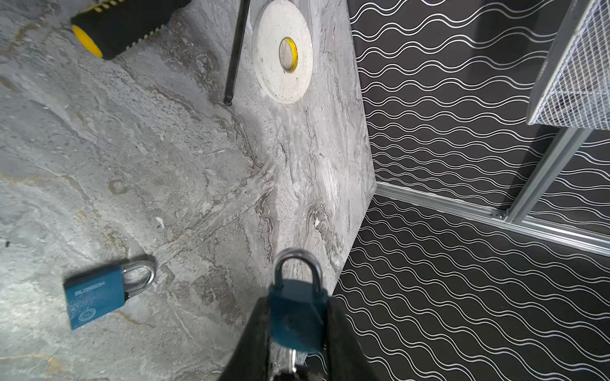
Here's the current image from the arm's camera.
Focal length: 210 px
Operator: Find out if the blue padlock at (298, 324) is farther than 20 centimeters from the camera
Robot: nope
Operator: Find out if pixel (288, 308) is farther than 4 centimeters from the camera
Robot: yep
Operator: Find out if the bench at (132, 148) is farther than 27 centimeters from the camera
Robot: nope
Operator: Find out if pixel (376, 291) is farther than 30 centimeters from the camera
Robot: yep
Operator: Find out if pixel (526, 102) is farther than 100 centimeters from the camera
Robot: nope
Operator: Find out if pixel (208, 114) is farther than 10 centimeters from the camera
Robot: yep
